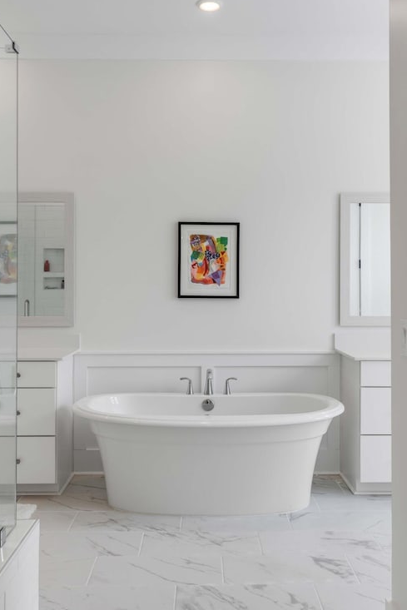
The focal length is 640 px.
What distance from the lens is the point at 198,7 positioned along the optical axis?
3.72 meters

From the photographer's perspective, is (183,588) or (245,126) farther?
(245,126)

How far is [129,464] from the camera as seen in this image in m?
3.53

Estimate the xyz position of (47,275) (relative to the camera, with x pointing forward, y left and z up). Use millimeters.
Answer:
(4271, 1032, 194)

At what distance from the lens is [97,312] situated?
4321mm

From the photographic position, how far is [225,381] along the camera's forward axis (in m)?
4.34

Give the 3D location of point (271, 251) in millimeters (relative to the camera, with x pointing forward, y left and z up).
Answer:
(4319, -461, 360)

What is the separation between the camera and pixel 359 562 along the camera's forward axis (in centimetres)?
295

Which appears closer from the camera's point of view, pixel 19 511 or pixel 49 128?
pixel 19 511

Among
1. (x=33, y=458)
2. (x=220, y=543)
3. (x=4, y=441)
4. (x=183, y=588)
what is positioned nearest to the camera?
(x=4, y=441)

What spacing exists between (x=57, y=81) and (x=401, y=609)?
12.1 ft

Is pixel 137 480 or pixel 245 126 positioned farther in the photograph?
pixel 245 126

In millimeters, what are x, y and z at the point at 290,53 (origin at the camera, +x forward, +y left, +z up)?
(4242, -580, 1685)

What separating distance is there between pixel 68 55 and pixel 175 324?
1.94m

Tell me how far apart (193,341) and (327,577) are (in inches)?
75.3

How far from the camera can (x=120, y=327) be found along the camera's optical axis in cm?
433

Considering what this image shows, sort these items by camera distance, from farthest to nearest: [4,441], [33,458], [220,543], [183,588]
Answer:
[33,458]
[220,543]
[183,588]
[4,441]

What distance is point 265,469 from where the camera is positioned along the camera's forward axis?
3487 mm

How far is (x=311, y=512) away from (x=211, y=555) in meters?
0.80

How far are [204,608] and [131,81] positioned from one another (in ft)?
10.6

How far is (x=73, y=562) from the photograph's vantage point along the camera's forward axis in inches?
116

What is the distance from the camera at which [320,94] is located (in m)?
4.29

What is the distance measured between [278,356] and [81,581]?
2039 mm
